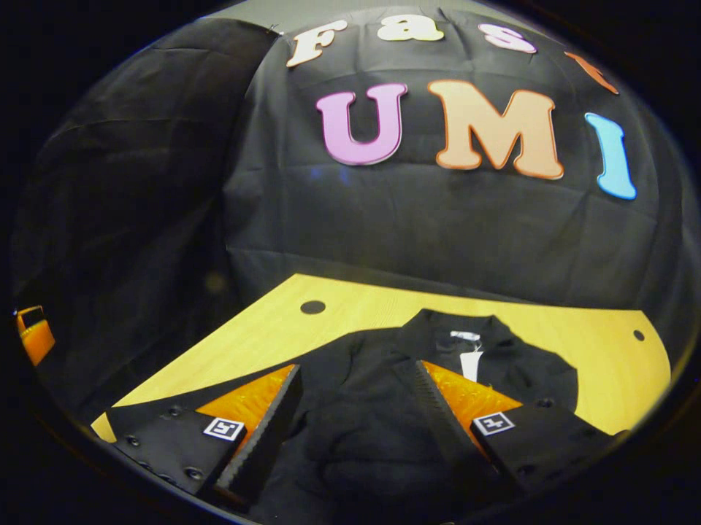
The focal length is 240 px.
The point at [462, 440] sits 5.7 cm from the camera.
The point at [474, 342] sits 34.6 cm from the camera.
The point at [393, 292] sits 55.2 cm from the camera.
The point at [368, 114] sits 59.9 cm from the camera.
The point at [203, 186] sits 73.3 cm from the camera.
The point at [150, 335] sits 57.3 cm from the camera.
